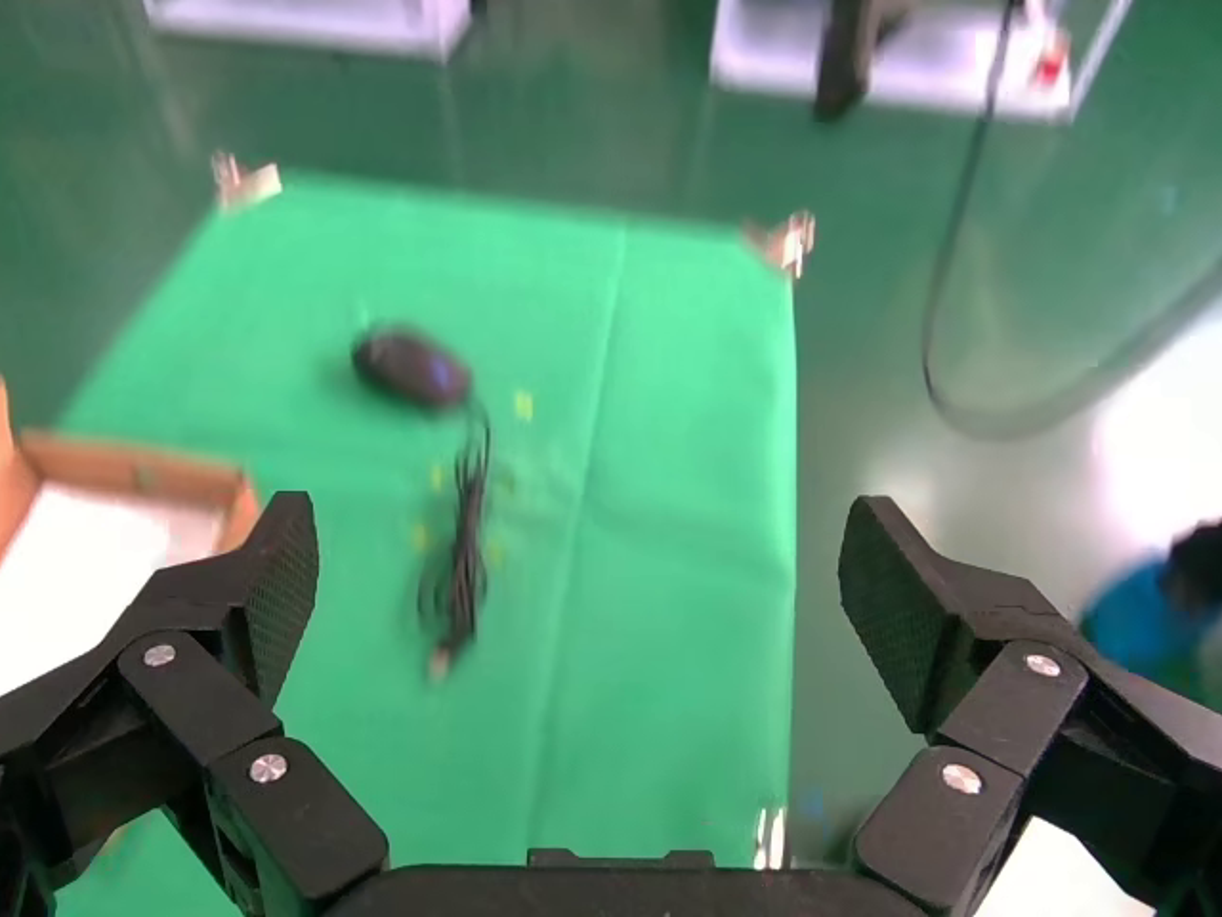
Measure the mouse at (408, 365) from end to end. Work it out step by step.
Real span ≈ 10.5 cm
Edge pixels: (357, 340), (468, 395)
Apparent span = √((468 - 357)² + (395 - 340)²) = 124 px
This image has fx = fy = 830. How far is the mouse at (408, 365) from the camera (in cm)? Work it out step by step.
Distance from the camera = focal length · real span / apparent span = 830 · 10.5 / 124 = 70.3 cm
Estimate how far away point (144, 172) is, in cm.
215.0
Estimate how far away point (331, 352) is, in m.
0.72
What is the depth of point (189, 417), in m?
0.67
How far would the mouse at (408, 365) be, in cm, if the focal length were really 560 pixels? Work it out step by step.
Distance from the camera = focal length · real span / apparent span = 560 · 10.5 / 124 = 47.4 cm
